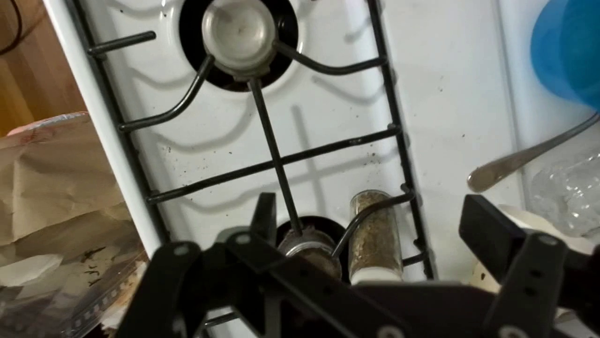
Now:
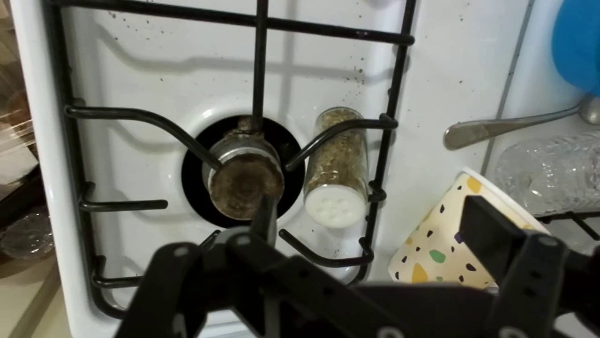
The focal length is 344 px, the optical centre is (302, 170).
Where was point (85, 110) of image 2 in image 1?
hidden
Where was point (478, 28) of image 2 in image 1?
[460, 89]
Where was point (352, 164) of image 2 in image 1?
[381, 243]
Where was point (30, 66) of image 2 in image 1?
[146, 239]
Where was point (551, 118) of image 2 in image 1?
[571, 134]
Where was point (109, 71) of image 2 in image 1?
[192, 221]
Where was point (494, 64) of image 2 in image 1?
[489, 110]
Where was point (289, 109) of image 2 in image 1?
[326, 204]
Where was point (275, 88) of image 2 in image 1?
[309, 192]
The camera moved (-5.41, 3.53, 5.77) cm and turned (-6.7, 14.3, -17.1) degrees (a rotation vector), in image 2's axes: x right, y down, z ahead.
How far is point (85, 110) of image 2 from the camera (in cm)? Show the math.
Match in image 1: hidden, so can't triangulate
Estimated depth ≈ 19.3 cm
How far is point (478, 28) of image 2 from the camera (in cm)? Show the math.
Match in image 1: (460, 89)
Lens distortion: small
With the camera's turn undone = (460, 89) rotated by (6.7, -14.3, 17.1) degrees = (390, 90)
Disparity in x = 390 - 478 = -88 px
Pixels from centre = 390 - 302 = 88 px
Depth = (focal length · move right - pixels from centre · move ahead) / disparity = (344 · (-5.41) - 88 · 5.77) / (-88) = (-1861.04 - 507.76) / (-88) = -2368.8 / (-88) = 26.9 cm
